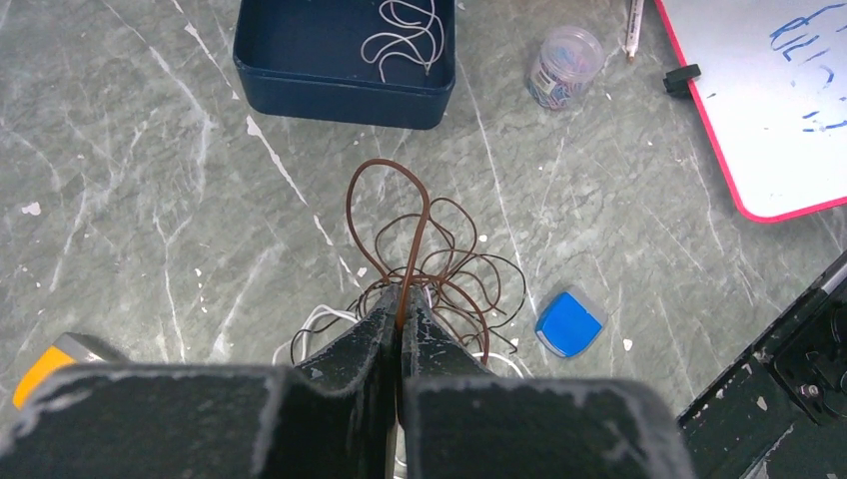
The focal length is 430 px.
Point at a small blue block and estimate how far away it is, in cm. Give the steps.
Pixel: (571, 319)
Endpoints: (549, 305), (589, 343)
Apparent span = √((589 − 549)² + (343 − 305)²) = 55 px
Real span ≈ 4.5 cm
Distance = focal length × real span ÷ apparent span = 430 × 4.5 ÷ 55 = 35.2 cm
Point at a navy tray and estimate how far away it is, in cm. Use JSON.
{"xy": [292, 84], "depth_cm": 34.9}
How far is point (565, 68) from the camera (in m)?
0.404
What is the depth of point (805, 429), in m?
0.382
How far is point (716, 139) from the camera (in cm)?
43.3
